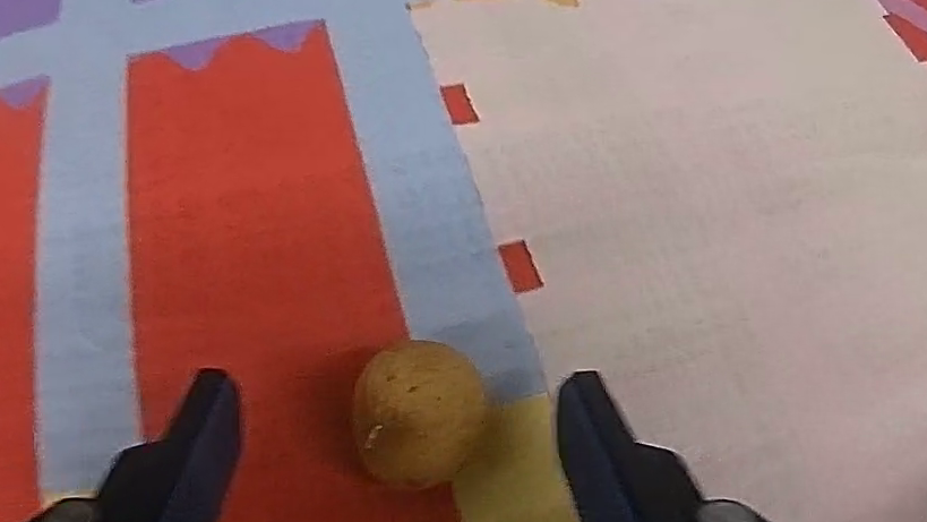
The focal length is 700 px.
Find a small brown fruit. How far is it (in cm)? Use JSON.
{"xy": [420, 396], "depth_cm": 11.7}
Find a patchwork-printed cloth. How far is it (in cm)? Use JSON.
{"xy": [547, 53], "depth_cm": 19.5}
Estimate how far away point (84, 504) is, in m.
0.077
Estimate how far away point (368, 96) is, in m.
0.185
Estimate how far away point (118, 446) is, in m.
0.132
